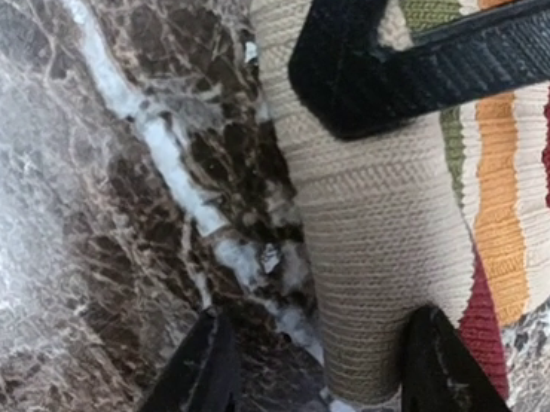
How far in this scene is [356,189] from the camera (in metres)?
0.082

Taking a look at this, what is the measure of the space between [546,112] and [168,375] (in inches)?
4.03

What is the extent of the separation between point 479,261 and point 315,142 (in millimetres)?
40

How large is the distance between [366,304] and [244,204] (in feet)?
0.100

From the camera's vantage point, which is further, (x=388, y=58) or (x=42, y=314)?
(x=42, y=314)

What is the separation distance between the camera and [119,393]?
3.75 inches

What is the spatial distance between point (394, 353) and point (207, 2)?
0.074 m

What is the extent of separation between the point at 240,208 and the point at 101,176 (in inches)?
1.07

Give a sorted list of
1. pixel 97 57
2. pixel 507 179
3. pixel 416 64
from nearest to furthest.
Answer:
pixel 416 64 < pixel 97 57 < pixel 507 179

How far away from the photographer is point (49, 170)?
0.283ft

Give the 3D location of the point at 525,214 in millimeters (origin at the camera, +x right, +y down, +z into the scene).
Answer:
(59, 3, 111)

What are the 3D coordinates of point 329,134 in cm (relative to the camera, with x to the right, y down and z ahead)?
(0.9, -1.2, 8.1)

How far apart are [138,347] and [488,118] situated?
0.285ft

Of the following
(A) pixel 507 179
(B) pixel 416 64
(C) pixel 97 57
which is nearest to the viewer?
(B) pixel 416 64

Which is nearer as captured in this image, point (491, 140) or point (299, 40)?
point (299, 40)

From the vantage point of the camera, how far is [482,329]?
91mm

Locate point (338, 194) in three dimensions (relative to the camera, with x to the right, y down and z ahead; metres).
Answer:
(0.010, -0.002, 0.083)

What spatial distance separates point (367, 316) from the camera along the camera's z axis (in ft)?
0.286

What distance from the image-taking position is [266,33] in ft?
0.265

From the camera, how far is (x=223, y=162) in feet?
0.318

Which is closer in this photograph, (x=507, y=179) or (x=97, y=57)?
(x=97, y=57)

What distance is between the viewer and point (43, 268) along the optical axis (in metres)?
0.088

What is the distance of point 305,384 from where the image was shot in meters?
0.109
